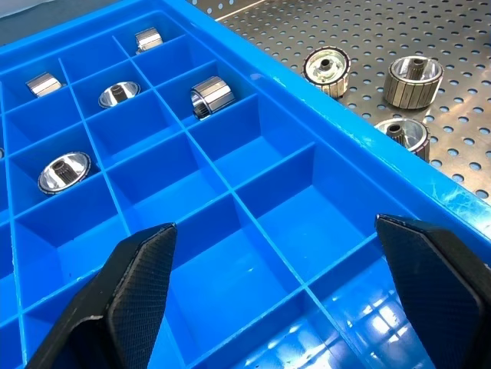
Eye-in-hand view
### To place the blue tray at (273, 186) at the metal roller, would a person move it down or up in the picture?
Up

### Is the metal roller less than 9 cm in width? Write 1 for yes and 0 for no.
1

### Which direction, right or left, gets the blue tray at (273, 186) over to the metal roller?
Right

